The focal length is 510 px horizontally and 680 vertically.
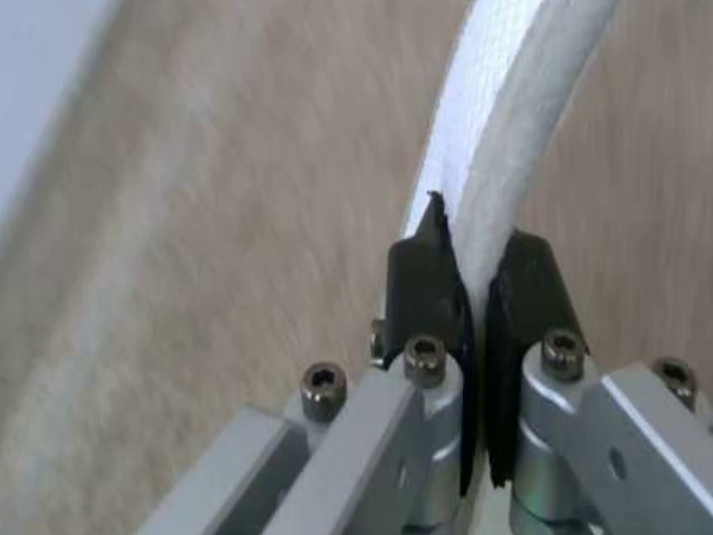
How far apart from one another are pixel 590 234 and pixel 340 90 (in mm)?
209

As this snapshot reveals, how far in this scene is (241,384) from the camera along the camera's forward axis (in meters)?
0.33

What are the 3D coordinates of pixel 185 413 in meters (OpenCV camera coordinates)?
(-0.111, 0.071, 0.353)

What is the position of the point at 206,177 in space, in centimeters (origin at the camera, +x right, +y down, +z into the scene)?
(-12.2, -5.7, 43.6)

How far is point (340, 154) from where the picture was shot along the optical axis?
0.36 metres

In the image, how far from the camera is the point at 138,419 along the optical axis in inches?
14.86

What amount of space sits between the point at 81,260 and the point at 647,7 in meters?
0.49

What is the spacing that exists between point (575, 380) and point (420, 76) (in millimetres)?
278

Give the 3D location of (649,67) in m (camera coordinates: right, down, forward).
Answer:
(0.156, -0.080, 0.249)

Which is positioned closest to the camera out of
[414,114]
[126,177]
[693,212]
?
[693,212]

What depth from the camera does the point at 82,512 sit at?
0.38 metres

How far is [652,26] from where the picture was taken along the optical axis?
25.6 centimetres

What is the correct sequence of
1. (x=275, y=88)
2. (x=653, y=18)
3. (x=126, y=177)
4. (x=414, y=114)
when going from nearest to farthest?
(x=653, y=18)
(x=414, y=114)
(x=275, y=88)
(x=126, y=177)

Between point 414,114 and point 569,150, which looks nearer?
point 569,150

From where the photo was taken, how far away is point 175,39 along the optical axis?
0.56 m

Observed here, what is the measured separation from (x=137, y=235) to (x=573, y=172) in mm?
367

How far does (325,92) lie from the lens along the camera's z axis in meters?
0.39

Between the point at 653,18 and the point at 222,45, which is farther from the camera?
the point at 222,45

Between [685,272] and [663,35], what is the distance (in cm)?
10.6

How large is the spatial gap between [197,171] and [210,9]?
0.17 metres

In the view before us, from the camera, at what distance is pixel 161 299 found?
16.18 inches

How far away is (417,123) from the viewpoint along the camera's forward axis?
0.33 meters
